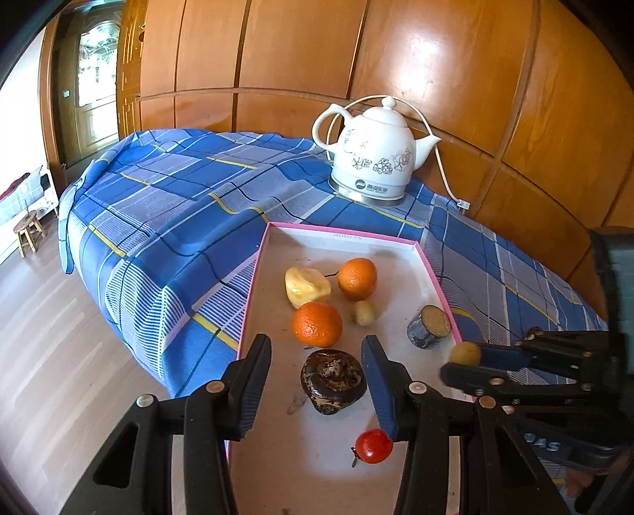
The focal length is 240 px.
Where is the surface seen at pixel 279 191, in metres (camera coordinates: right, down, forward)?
(-0.056, -0.135, 0.370)

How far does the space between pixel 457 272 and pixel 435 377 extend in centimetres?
18.2

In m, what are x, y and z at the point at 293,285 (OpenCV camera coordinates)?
(-0.019, 0.008, 0.211)

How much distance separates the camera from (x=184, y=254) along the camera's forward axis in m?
0.26

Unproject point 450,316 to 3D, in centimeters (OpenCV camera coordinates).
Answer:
(13.2, 3.9, 20.8)

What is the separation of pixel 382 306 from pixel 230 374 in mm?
189

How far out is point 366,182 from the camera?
0.39 metres

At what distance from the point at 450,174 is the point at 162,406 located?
626 millimetres

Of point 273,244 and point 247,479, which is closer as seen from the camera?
point 247,479

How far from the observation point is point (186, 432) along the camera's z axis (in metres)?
0.05

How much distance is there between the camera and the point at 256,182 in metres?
0.38

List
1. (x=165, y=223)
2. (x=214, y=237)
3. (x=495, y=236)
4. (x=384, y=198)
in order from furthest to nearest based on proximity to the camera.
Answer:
(x=495, y=236) → (x=384, y=198) → (x=165, y=223) → (x=214, y=237)

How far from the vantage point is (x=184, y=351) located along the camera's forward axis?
183mm

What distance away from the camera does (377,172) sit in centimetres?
36.9

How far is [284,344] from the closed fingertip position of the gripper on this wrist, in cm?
7.5

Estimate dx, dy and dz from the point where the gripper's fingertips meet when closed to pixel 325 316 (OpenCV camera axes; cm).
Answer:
(0.8, -0.5, 5.1)

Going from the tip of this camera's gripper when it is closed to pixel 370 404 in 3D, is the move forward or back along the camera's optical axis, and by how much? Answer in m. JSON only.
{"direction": "forward", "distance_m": 0.038}

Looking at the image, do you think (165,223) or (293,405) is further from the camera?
(165,223)

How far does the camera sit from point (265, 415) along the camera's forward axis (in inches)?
5.99

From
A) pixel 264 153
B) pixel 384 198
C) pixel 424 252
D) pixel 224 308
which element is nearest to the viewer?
pixel 224 308

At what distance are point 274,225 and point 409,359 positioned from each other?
0.656 feet

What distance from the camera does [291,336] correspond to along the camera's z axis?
0.20 m

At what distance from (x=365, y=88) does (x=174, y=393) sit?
0.66 meters

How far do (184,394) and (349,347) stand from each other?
149 millimetres

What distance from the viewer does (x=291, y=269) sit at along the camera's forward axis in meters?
0.23

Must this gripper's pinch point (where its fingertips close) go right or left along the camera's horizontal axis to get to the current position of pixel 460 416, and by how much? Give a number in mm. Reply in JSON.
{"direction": "right", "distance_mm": 50}
